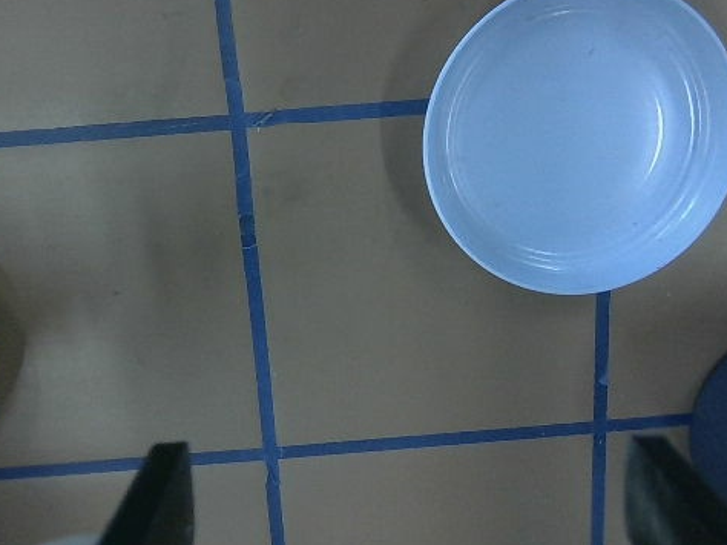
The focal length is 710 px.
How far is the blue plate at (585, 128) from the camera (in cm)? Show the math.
Real size ≈ 20.0 cm
Edges: (466, 251), (700, 17)
Size in pixels = √((700 - 466)² + (251 - 17)²) = 331 px
Depth = focal length × real size / size in pixels = 710 × 20.0 / 331 = 42.9 cm
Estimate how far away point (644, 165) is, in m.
0.468
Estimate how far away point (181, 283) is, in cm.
48.4
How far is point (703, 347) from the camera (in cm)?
50.5
